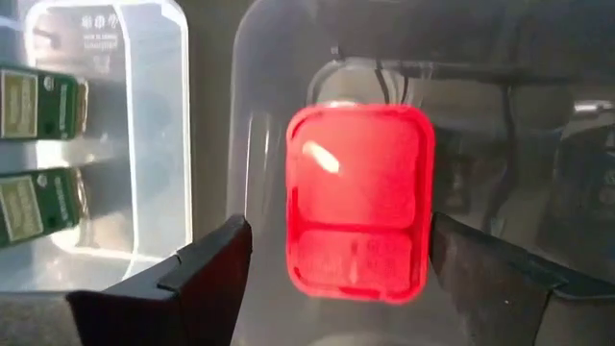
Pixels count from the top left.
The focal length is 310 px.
Question: So how far is the spot at pixel column 272, row 292 from the spot at pixel column 200, row 90?
A: 5.3 inches
B: 11.5 inches
Answer: A

Question: Is it the spot at pixel column 588, row 225 or the spot at pixel column 272, row 292 that's closer to the camera?
A: the spot at pixel column 588, row 225
B: the spot at pixel column 272, row 292
Answer: A

Question: Estimate the distance from the camera to the spot at pixel column 585, row 51.
A: 5.7 inches
B: 1.6 inches
C: 3.1 inches
D: 10.8 inches
Answer: A

Question: Answer this for the image: the spot at pixel column 411, row 267 closer to the camera than the spot at pixel column 200, row 90?
A: No
B: Yes
Answer: B

